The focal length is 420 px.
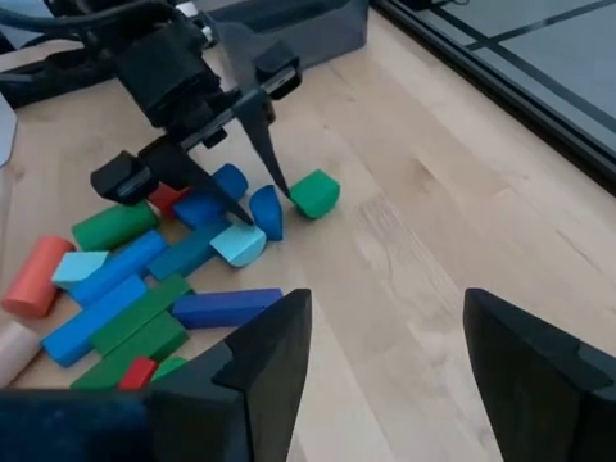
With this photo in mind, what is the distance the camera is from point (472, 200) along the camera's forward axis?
1.101 feet

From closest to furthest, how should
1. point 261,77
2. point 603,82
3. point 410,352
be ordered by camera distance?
1. point 410,352
2. point 261,77
3. point 603,82

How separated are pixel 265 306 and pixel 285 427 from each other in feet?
0.67

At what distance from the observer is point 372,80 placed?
1.562ft

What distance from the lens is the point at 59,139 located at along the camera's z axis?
1.648 feet

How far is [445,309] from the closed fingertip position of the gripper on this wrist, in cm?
19.1

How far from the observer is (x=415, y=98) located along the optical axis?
441mm

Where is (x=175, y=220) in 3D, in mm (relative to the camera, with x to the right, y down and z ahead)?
(-117, -10, 384)

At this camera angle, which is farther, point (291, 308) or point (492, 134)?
point (492, 134)

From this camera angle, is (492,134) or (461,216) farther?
(492,134)

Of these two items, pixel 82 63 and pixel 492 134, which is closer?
pixel 492 134

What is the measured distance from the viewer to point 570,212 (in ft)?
1.02

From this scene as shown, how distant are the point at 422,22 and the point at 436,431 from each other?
0.47 m

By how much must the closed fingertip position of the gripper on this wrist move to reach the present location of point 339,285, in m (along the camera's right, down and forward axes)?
(0.002, 0.021, 0.201)

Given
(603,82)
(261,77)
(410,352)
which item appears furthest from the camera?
(603,82)

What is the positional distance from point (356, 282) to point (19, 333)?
0.23 m

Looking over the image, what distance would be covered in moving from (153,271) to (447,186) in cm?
25.0

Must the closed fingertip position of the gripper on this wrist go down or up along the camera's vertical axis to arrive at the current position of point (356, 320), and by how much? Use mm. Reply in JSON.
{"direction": "down", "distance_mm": 43}

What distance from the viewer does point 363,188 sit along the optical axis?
0.37m

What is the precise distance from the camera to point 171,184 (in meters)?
0.32

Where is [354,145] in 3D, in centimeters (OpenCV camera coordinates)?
(4.7, -8.4, 40.6)

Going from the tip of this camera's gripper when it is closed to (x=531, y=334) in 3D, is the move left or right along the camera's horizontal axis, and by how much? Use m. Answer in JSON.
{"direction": "right", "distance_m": 0.020}

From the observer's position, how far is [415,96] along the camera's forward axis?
0.44 meters

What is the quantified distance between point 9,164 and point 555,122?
1.842 feet

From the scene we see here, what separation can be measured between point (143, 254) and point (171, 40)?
159mm

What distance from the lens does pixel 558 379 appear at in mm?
61

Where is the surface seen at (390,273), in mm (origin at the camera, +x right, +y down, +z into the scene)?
(62, 32, 306)
